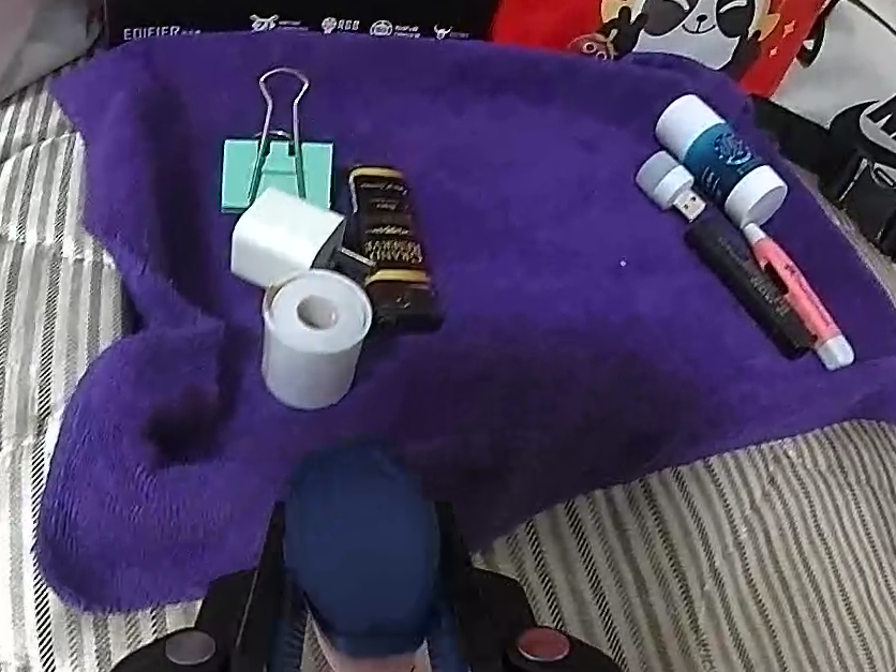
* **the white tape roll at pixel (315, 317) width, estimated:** 2.7 cm
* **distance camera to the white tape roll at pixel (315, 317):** 18.7 cm
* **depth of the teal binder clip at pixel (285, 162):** 23.7 cm
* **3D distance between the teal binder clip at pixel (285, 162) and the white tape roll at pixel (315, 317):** 8.0 cm
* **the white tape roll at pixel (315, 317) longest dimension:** 4.0 cm
